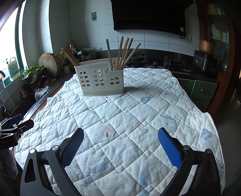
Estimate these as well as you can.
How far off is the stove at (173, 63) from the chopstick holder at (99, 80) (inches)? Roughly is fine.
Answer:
32 inches
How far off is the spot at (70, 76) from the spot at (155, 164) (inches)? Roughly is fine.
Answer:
34 inches
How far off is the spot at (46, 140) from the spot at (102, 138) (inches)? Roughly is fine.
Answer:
8 inches
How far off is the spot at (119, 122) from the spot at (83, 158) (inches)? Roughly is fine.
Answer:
6 inches
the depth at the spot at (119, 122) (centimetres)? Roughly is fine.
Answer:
27 centimetres
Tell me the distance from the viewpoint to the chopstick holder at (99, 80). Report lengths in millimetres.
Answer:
348 millimetres
